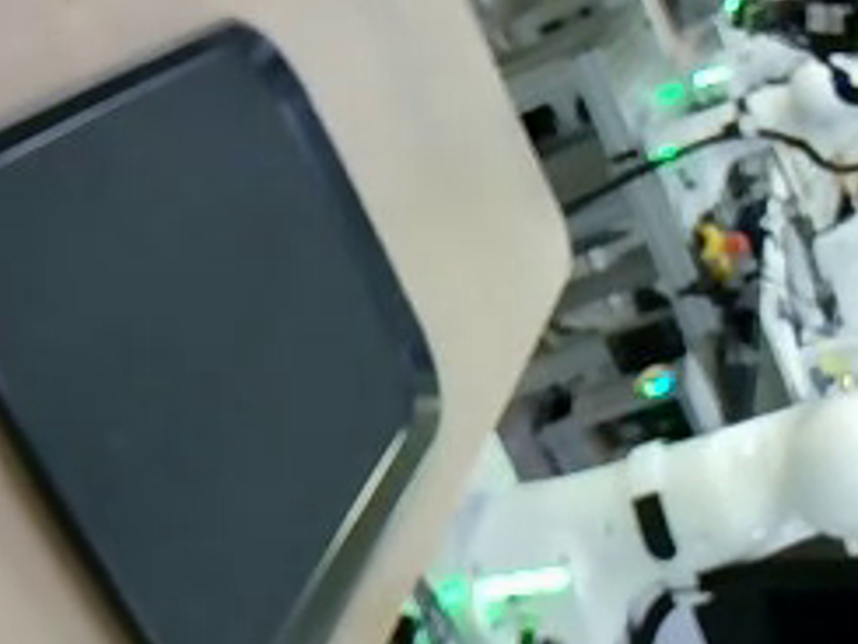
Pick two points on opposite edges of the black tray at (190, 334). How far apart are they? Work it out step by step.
True size ≈ 26.4 cm
Edges: (71, 95), (336, 624)
Size in pixels = sqrt((336 - 71)^2 + (624 - 95)^2) = 592 px
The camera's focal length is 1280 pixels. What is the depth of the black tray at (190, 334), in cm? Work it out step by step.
Depth = focal length * true size / size in pixels = 1280 * 26.4 / 592 = 57.1 cm
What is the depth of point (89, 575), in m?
0.455
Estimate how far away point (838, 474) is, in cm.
93.3
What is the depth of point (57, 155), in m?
0.516
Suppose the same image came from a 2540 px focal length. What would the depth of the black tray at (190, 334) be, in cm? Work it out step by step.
Depth = focal length * true size / size in pixels = 2540 * 26.4 / 592 = 113.3 cm
